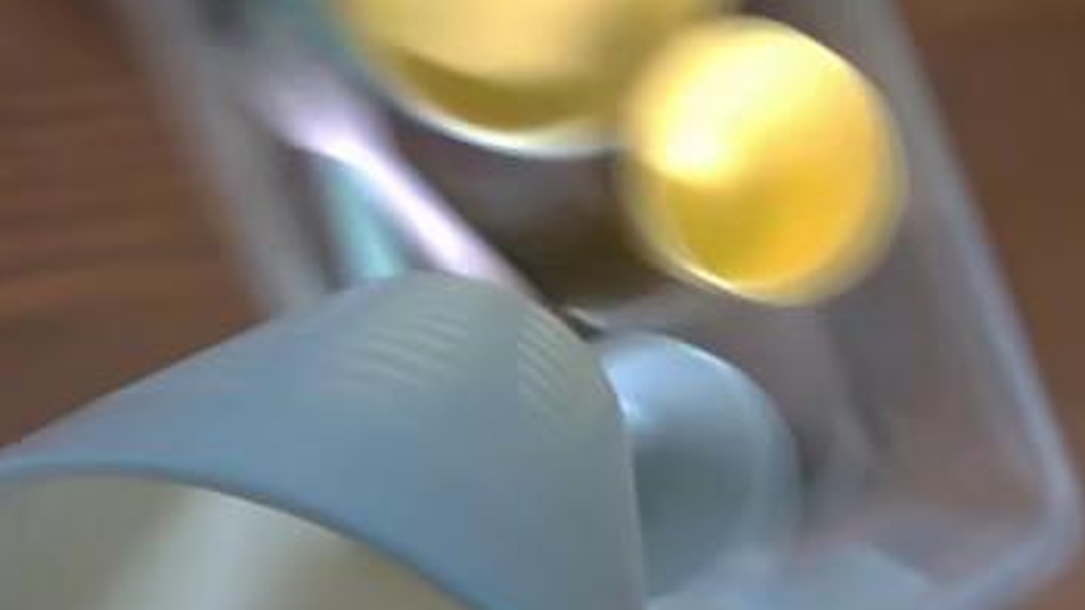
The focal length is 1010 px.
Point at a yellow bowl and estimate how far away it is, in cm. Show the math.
Position in the image: (764, 162)
Opposite edges: (720, 289), (804, 36)
Size in the image = sqrt((804 - 720)^2 + (289 - 36)^2) = 267 px
Physical size: about 7.7 cm
Depth = focal length * physical size / size in the image = 1010 * 7.7 / 267 = 29.1 cm
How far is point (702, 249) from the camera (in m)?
0.300
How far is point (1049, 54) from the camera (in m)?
0.408
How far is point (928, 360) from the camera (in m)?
0.399
